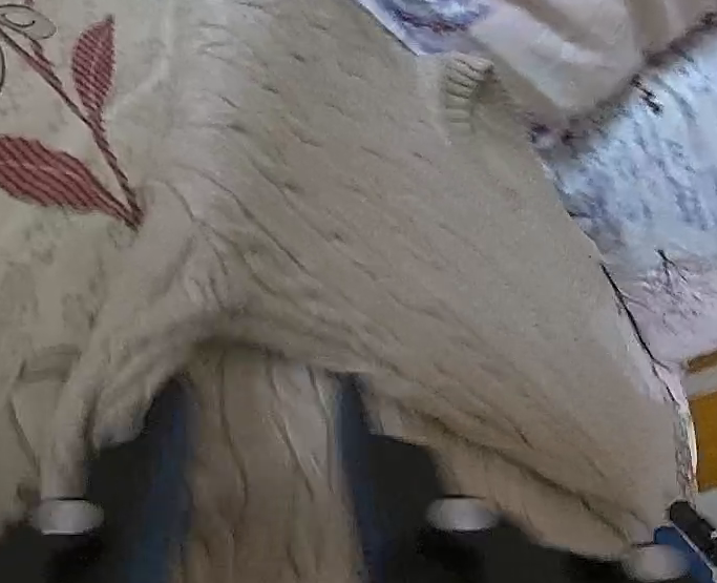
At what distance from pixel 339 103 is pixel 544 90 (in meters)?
0.159

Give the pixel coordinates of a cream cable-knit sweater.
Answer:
[371, 202]

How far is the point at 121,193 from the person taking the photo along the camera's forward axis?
135 millimetres

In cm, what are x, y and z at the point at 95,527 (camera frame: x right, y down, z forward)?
(-3.3, 3.2, 7.5)

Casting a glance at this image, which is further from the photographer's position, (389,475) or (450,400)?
(450,400)

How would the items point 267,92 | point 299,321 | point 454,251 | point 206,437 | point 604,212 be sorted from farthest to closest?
point 604,212 → point 454,251 → point 267,92 → point 299,321 → point 206,437

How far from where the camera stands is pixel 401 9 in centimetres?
29.3

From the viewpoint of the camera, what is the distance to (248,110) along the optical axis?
0.547 ft

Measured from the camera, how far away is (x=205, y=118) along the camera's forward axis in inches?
5.98

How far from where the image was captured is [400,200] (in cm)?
23.2

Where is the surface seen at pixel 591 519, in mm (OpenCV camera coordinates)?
(127, 122, 315)

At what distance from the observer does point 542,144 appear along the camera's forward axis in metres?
0.383

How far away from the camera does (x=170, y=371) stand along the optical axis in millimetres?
121

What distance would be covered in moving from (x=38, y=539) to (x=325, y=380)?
105 millimetres

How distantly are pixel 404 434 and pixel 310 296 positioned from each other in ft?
0.180

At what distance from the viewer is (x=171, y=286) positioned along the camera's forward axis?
129 mm

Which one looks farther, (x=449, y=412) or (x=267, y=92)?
(x=449, y=412)
